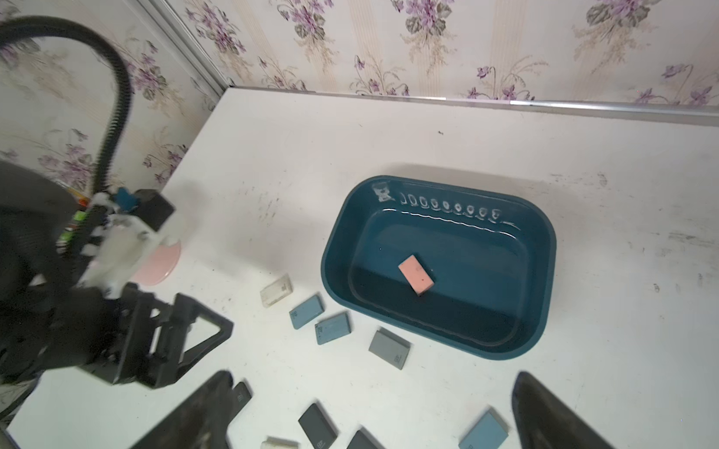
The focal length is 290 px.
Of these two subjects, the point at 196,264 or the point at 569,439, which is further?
the point at 196,264

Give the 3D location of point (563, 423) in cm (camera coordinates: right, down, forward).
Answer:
(5.0, 4.5, 7.0)

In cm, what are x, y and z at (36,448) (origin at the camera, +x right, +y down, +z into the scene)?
(-48.9, 31.6, 45.5)

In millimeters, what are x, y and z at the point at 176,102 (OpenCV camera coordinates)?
(-417, -261, 674)

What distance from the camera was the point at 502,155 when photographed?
42.0 centimetres

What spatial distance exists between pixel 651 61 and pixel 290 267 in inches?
21.70

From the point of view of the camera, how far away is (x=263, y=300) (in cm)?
43.1

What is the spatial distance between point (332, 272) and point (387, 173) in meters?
0.182

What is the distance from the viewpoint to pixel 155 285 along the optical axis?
0.517 m

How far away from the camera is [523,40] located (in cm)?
40.2

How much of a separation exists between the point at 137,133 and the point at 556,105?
790 mm

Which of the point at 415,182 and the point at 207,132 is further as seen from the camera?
the point at 207,132

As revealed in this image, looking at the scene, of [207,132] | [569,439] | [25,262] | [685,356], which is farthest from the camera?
[207,132]

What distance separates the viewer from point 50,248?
0.184 metres

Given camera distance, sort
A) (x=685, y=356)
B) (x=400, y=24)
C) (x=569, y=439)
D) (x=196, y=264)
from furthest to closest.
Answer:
(x=196, y=264) → (x=400, y=24) → (x=685, y=356) → (x=569, y=439)

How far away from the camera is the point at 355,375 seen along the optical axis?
14.08 inches

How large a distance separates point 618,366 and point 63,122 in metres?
0.865

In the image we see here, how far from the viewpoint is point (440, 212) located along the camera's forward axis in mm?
389

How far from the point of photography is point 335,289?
356 millimetres

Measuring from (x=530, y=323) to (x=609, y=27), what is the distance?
0.356 metres

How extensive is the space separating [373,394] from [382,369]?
2.8 centimetres

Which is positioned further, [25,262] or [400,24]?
[400,24]

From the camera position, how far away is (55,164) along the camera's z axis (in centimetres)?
52.5
